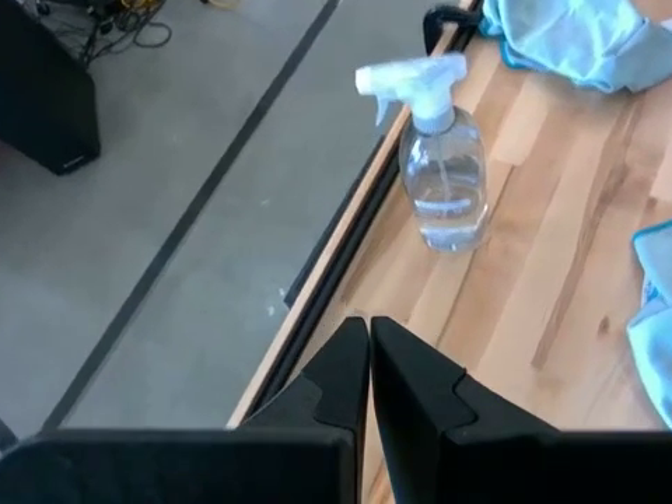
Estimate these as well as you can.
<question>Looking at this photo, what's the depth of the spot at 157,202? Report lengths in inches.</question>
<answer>approximately 76.8 in</answer>
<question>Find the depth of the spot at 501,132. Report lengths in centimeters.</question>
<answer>approximately 57.6 cm</answer>
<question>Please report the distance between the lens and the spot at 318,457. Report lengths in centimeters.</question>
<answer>approximately 3.4 cm</answer>
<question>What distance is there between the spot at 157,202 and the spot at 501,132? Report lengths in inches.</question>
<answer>approximately 66.6 in</answer>
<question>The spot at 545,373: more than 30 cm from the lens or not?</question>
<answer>yes</answer>
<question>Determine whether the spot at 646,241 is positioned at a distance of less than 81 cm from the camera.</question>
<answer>yes</answer>
